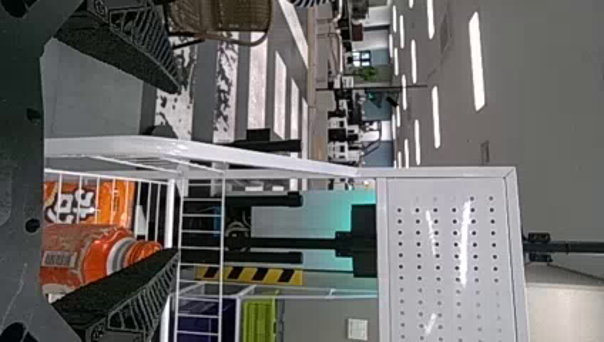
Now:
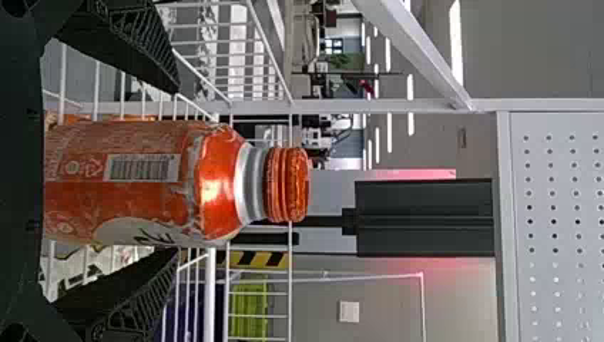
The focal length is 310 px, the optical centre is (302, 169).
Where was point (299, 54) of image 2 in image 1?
[324, 71]
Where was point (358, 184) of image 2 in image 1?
[354, 207]
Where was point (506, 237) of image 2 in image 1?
[381, 279]
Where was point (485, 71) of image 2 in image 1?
[505, 84]
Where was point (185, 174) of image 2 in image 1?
[74, 264]
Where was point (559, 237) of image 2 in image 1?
[423, 280]
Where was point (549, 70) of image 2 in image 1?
[567, 83]
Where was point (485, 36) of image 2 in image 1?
[504, 48]
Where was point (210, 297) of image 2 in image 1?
[164, 317]
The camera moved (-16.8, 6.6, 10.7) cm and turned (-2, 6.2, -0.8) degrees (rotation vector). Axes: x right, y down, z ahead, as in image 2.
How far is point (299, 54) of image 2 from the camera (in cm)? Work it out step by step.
In image 1: (324, 71)
Lens distortion: small
With the camera's turn undone = (324, 71) rotated by (2, -6.2, 0.8) degrees = (292, 59)
Shift in x = 292 - 299 = -7 px, too small to triangulate
Depth ~ 750.1 cm
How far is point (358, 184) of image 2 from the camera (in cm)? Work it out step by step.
In image 1: (354, 207)
Lens distortion: small
With the camera's turn undone = (354, 207) rotated by (2, -6.2, 0.8) degrees = (319, 196)
Shift in x = 319 - 358 = -39 px
Pixels from centre = 319 - 302 = 17 px
Depth = (focal length * move right - pixels from centre * move ahead) / shift = (310 * (-16.8) - 17 * 10.7) / (-39) = (-5208 - 181.9) / (-39) = -5389.9 / (-39) = 138.2 cm
